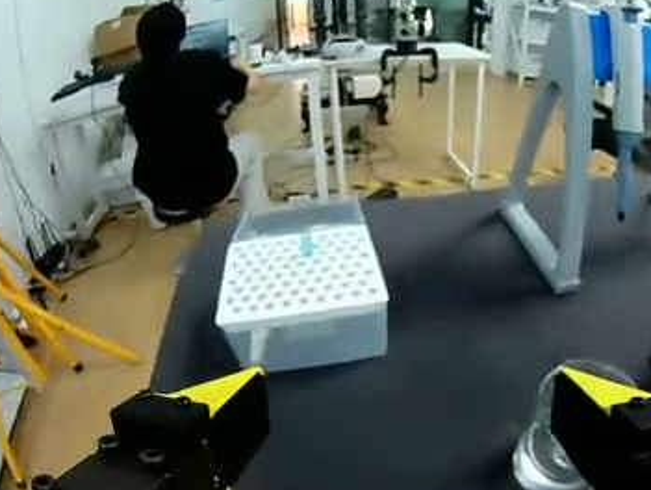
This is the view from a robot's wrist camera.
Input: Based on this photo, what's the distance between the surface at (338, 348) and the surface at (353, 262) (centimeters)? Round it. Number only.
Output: 7
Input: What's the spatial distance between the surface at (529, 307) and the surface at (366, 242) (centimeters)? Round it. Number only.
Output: 17
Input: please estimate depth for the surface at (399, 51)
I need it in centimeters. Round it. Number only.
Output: 160
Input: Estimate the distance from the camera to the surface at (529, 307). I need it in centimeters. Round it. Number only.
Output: 33
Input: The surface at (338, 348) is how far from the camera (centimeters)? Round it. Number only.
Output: 31
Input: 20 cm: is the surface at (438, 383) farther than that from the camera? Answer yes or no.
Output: Yes.
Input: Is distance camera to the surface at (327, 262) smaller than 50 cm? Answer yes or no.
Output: Yes.
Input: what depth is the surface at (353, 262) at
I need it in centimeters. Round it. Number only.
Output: 32
